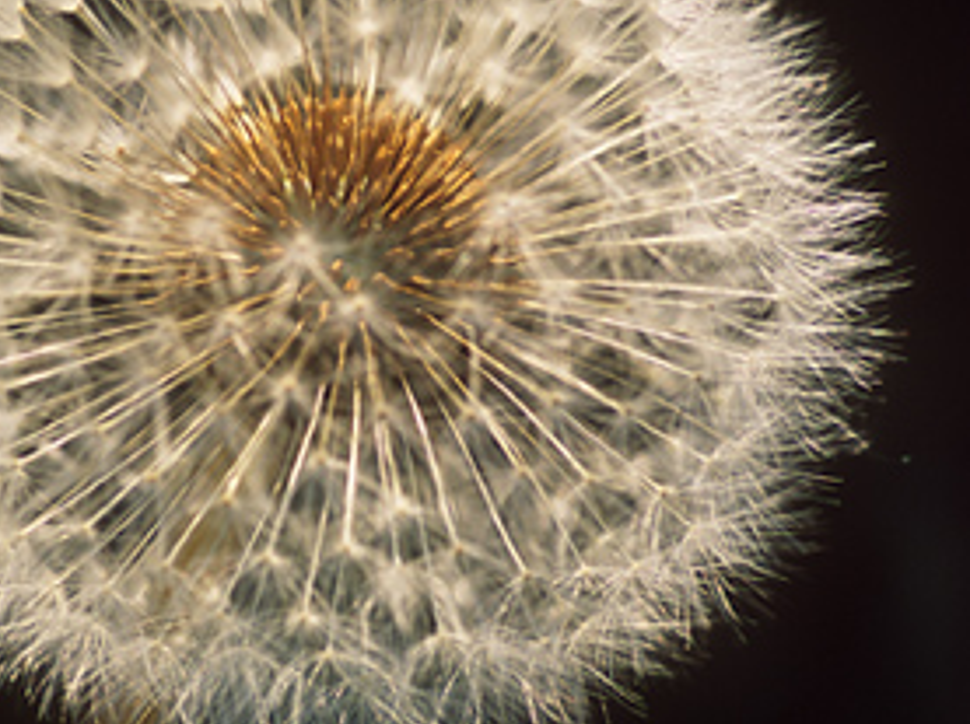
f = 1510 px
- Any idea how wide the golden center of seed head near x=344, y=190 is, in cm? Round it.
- 1 cm
